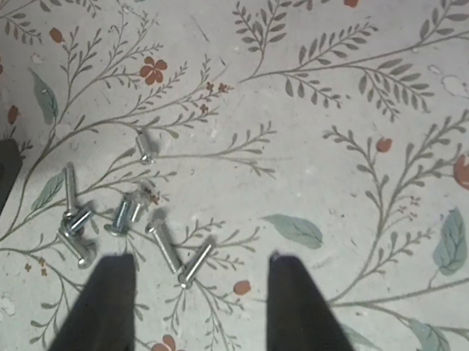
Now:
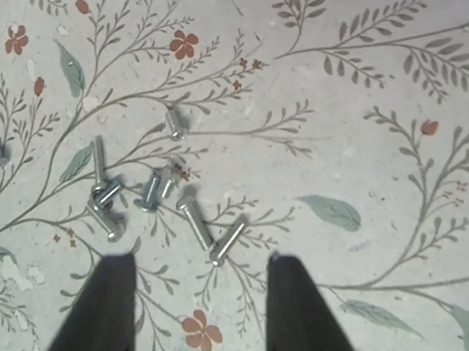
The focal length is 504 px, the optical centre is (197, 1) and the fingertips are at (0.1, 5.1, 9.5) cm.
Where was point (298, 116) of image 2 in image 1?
[261, 138]
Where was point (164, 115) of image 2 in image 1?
[134, 139]
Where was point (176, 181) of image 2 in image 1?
[145, 204]
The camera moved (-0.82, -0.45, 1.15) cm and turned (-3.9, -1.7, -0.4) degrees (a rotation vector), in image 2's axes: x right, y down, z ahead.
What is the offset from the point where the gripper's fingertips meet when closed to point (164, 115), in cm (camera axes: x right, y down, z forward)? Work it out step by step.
In image 1: (134, 139)
Lens distortion: small
Corrected for the turn = (134, 139) rotated by (3.9, 1.7, 0.4) degrees = (149, 102)
Parallax in x = 149 - 164 = -15 px
Pixels from centre = 149 - 197 = -48 px
Depth = (focal length · move right - pixels from centre · move ahead) / parallax = (504 · (-0.82) - (-48) · 1.15) / (-15) = (-413.28 - (-55.2)) / (-15) = -358.08 / (-15) = 23.9 cm
Right of the camera ≈ -1.6 cm
Down from the camera ≈ 5.1 cm
From the fingertips = (right, down, depth) - fingertips = (-1.6, 5.1, 23.9) - (0.1, 5.1, 9.5) = (-1.7, 0.0, 14.4) cm
If I closed now, would that point be between the fingertips? no
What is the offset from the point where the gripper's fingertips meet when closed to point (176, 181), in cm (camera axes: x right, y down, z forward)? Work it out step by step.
In image 1: (145, 204)
Lens distortion: small
Corrected for the turn = (145, 204) rotated by (3.9, 1.7, 0.4) degrees = (160, 164)
Parallax in y = 164 - 181 = -17 px
Pixels from centre = 164 - 1 = 163 px
Depth = (focal length · move down - pixels from centre · move ahead) / parallax = (504 · (-0.45) - 163 · 1.15) / (-17) = (-226.8 - 187.45) / (-17) = -414.25 / (-17) = 24.4 cm
Right of the camera ≈ -1.0 cm
Down from the camera ≈ 8.2 cm
From the fingertips = (right, down, depth) - fingertips = (-1.0, 8.2, 24.4) - (0.1, 5.1, 9.5) = (-1.1, 3.1, 14.9) cm
If I closed now, would that point be between the fingertips? no
